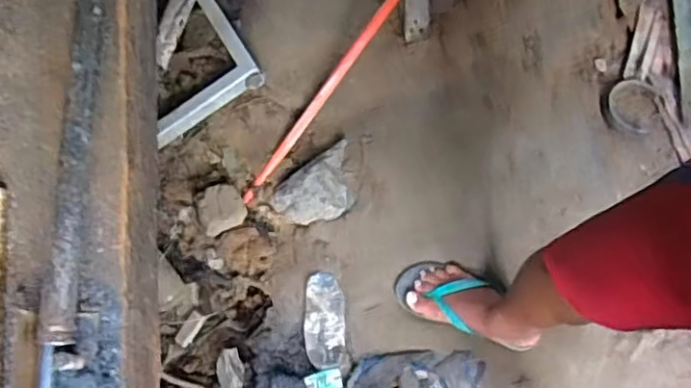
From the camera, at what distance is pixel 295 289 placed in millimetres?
1249

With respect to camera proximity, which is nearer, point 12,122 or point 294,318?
point 12,122

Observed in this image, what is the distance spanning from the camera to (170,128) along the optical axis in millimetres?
1309

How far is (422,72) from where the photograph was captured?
1.36 meters

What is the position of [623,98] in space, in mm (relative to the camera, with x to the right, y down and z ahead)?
(579, -200, 1398)

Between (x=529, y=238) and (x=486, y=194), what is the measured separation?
0.12 meters

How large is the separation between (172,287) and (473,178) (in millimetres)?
629

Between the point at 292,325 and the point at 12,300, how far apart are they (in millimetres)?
837

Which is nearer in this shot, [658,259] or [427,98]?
[658,259]

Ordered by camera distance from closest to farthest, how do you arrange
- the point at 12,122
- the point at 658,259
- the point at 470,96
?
the point at 12,122 < the point at 658,259 < the point at 470,96

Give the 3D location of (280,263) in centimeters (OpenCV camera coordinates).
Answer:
(-12.7, 13.5, 128.3)

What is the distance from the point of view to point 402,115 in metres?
1.33

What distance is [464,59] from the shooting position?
1363 mm

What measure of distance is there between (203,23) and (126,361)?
1.09 meters

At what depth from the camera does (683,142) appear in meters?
1.38

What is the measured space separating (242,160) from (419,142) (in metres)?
0.36

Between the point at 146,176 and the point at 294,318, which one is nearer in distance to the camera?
the point at 146,176

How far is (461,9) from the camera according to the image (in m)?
1.38

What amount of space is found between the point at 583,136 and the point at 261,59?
27.07 inches

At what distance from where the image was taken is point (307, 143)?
1344mm

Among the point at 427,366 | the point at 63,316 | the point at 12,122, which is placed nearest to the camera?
the point at 63,316

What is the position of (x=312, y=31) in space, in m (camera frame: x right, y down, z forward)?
(-0.072, -0.352, 1.415)

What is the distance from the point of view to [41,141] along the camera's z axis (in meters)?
0.47
